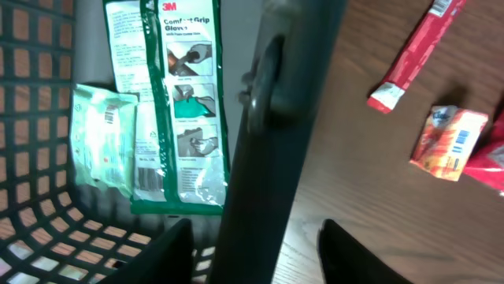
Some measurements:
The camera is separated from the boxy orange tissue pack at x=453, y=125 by 260 mm.
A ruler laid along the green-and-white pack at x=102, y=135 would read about 129 mm.
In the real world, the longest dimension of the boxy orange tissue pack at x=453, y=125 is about 73 mm.
